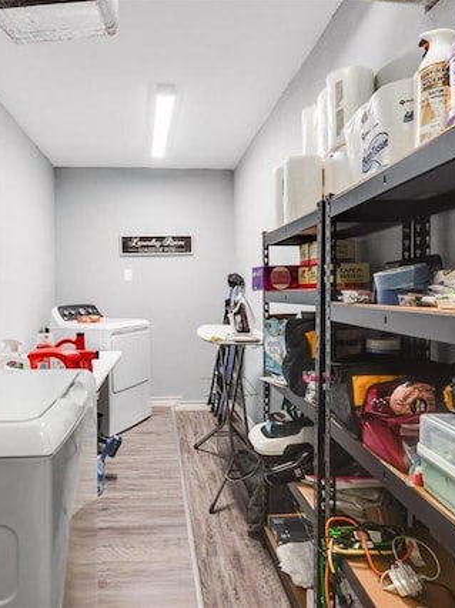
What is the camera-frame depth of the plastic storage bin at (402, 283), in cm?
113.5
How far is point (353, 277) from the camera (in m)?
1.61
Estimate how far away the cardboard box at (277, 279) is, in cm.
209.4
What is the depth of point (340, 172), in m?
1.53
